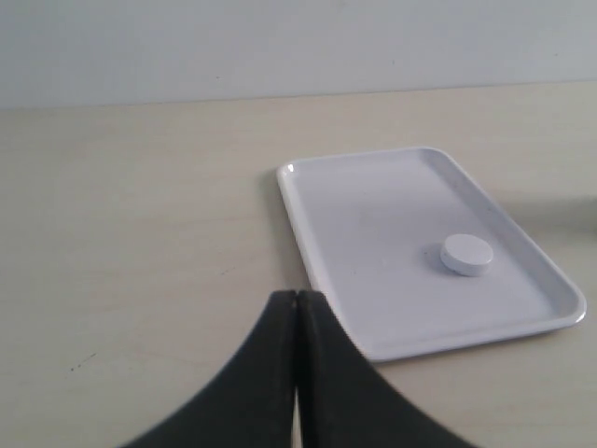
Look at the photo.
Operator: Depth reading at point <570, 388> (centimeters)? Tell me briefly.
Robot: I'd say 28.5 centimetres.
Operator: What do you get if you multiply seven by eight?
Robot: Fifty-six
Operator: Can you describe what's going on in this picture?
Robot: A pale, shallow container with rounded corners sits on a light wooden surface, with a small white disc in it. A dark gripper reaches in from the bottom edge, and a plain pale wall runs along the back.
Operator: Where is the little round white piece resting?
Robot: It is lying in the white tray, towards the right side.
Operator: Please give distance of the tray located at <373, 224> from the cap located at <465, 254>. Use centimeters. Tell me briefly.
Robot: Roughly 8.5 centimetres.
Operator: From this vantage point, how far off is the tray located at <373, 224> (centimeters)? Tell me briefly.
Robot: Looks like 41.7 centimetres.
Operator: Say whether the cap located at <465, 254> is located less than 10 centimetres from the camera that shot this. Write 1 for yes and 0 for no.
Robot: 0
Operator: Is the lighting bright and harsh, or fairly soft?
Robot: Fairly soft and a bit dim
